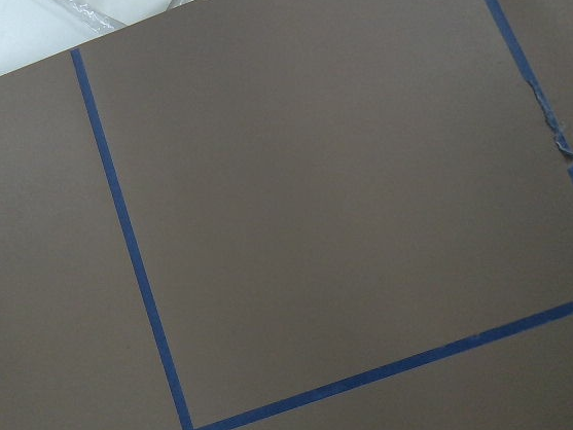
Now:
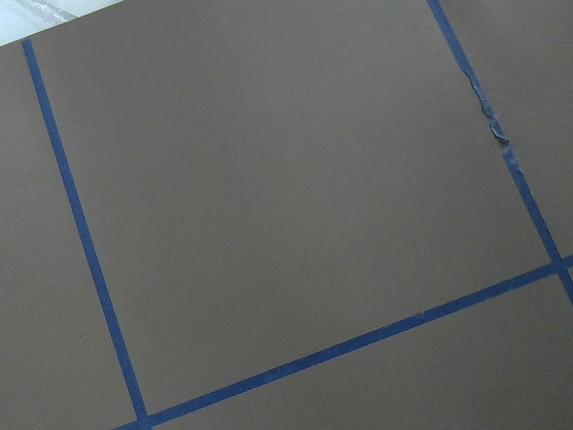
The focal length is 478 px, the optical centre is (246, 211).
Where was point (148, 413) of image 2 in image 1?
[194, 426]
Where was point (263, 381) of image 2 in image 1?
[311, 399]
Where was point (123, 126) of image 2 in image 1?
[171, 136]
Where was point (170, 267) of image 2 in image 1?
[217, 281]
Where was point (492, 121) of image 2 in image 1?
[557, 134]
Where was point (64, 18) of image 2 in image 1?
[110, 24]
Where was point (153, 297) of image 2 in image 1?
[200, 310]
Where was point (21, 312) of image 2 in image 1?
[69, 321]
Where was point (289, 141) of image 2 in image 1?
[340, 153]
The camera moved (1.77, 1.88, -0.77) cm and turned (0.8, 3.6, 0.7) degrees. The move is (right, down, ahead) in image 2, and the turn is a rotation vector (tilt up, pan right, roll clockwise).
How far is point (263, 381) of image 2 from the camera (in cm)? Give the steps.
Match in image 1: (311, 399)
Lens distortion: small
Corrected for the turn = (311, 399) rotated by (-0.8, -3.6, -0.7) degrees = (283, 405)
Parallax in y = 405 - 381 = 24 px
Pixels from centre = 405 - 211 = 194 px
Depth = (focal length · move down - pixels from centre · move ahead) / parallax = (478 · 1.88 - 194 · (-0.77)) / 24 = (898.64 - (-149.38)) / 24 = 1048.02 / 24 = 43.7 cm
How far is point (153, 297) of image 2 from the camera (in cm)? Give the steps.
Match in image 1: (200, 310)
Lens distortion: small
Corrected for the turn = (200, 310) rotated by (-0.8, -3.6, -0.7) degrees = (171, 319)
Parallax in y = 319 - 297 = 22 px
Pixels from centre = 319 - 211 = 108 px
Depth = (focal length · move down - pixels from centre · move ahead) / parallax = (478 · 1.88 - 108 · (-0.77)) / 22 = (898.64 - (-83.16)) / 22 = 981.8 / 22 = 44.6 cm
